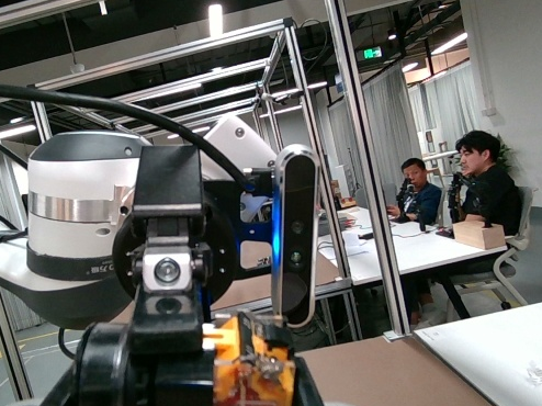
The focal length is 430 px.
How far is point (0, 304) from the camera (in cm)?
125.8
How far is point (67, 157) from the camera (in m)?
0.29
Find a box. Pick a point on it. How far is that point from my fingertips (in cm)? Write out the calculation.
Where the fingertips would meet: pixel (194, 375), depth ~ 16.4 cm
Box: pixel (469, 233), depth ~ 203.7 cm
Forward = object depth - fingertip depth = 203.7 - 16.4 = 187.3 cm
Right of the fingertips ~ 120.3 cm
Down from the fingertips ~ -0.2 cm
Total distance = sqrt(forward**2 + right**2 + down**2) = sqrt(187.3**2 + 120.3**2 + (-0.2)**2) = 222.6 cm
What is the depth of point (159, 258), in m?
0.14
